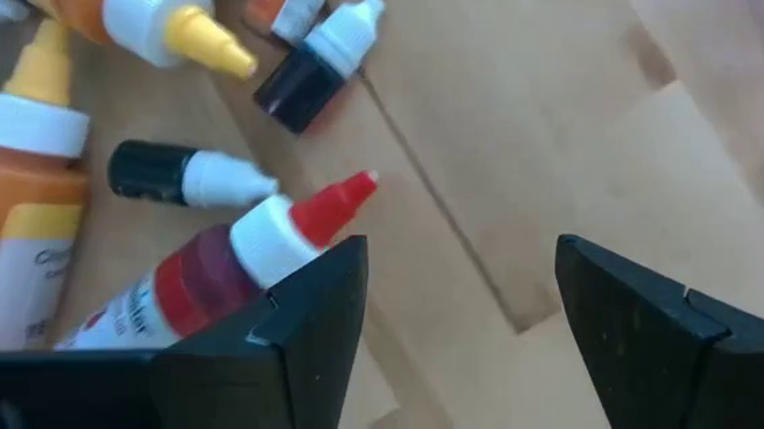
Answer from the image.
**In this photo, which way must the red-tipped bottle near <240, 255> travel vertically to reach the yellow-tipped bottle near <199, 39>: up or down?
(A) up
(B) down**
(A) up

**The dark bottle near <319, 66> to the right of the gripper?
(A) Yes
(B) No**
(B) No

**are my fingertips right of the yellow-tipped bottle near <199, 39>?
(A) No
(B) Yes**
(B) Yes

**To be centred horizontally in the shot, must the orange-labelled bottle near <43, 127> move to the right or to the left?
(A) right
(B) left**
(A) right

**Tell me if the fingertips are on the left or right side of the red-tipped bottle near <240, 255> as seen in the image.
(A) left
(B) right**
(B) right

